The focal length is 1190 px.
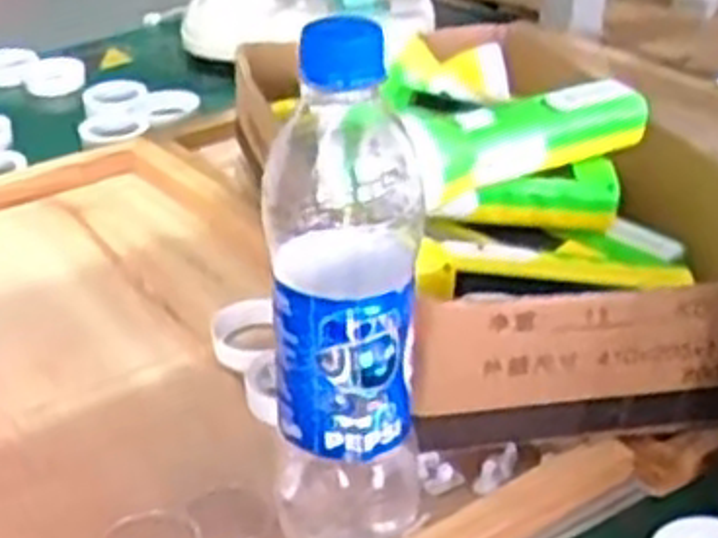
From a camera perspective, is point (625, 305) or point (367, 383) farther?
point (625, 305)

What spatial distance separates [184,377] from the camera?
0.66 metres

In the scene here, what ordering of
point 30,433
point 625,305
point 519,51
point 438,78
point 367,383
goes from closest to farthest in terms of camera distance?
point 367,383, point 625,305, point 30,433, point 438,78, point 519,51

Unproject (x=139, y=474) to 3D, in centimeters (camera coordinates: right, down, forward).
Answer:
(-10.9, 10.2, 58.3)

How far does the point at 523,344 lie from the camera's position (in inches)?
20.53

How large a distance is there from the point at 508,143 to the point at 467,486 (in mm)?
189

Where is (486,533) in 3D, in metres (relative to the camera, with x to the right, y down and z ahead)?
(0.056, 0.117, 0.526)

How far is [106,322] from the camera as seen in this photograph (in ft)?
2.30

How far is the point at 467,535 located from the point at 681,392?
126 millimetres

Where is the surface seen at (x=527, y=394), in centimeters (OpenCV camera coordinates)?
(7.5, 5.6, 53.7)

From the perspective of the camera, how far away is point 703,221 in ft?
2.27

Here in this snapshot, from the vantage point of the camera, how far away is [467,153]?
2.035 ft

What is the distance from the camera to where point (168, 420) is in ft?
2.05

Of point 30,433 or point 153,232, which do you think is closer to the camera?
point 30,433

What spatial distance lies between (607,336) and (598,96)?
0.691 ft

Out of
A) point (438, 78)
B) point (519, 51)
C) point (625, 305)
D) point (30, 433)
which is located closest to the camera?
point (625, 305)

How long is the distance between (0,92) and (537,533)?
73.3 cm

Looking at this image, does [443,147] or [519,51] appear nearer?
[443,147]

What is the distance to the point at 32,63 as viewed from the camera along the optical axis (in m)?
1.11

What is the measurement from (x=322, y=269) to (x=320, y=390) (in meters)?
0.05

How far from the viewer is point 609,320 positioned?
1.727ft

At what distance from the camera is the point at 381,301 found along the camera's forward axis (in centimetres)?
45.4

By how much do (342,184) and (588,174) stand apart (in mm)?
270
